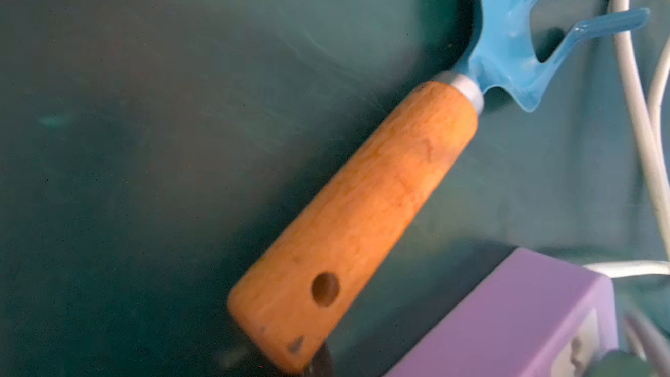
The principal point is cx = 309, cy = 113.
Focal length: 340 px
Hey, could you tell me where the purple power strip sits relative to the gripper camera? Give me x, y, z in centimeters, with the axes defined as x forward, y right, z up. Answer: (10.0, 5.4, -6.1)
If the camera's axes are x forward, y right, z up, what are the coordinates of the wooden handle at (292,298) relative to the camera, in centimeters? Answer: (7.4, -0.3, -3.1)
